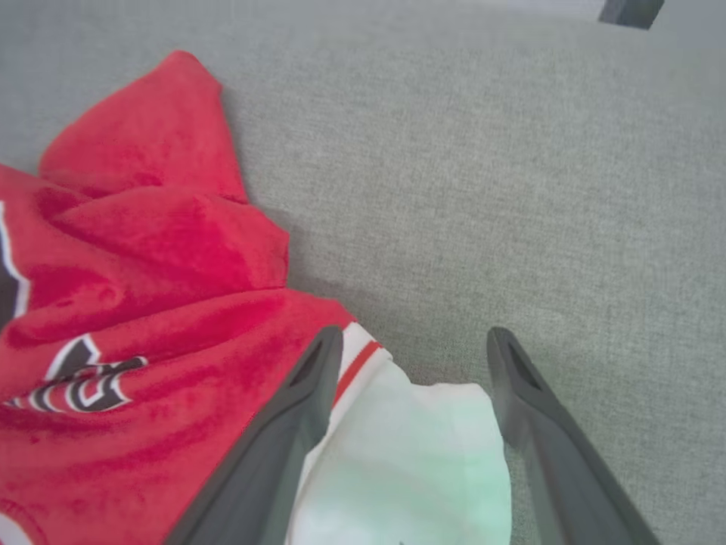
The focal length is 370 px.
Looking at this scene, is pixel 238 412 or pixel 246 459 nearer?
pixel 246 459

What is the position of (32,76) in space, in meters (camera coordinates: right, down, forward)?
(-0.215, -0.128, 0.261)

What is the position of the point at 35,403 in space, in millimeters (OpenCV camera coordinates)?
(-126, 51, 156)

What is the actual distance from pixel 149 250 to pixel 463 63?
20.0 centimetres

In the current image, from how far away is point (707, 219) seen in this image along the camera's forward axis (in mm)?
176

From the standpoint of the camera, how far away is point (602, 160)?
0.192 metres

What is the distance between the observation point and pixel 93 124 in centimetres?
20.5

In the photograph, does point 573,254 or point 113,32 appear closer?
point 573,254

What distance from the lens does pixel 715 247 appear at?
6.69 inches

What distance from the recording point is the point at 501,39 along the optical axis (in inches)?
9.16

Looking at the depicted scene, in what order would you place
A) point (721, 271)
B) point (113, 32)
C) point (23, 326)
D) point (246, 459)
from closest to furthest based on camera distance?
point (246, 459), point (23, 326), point (721, 271), point (113, 32)

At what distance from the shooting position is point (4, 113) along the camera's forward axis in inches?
9.80

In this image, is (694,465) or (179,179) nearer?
(694,465)

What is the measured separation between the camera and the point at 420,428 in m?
0.121

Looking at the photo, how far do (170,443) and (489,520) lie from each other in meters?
0.117

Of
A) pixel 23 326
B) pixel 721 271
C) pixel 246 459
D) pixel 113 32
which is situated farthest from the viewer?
pixel 113 32

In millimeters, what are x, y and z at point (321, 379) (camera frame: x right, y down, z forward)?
(-10, 25, 90)

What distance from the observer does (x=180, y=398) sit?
14.7cm

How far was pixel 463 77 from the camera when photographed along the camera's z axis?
221mm

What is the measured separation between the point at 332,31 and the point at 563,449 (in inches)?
10.55

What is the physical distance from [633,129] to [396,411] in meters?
0.206

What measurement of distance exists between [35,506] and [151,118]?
17.7 cm

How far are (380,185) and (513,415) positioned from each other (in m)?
0.143
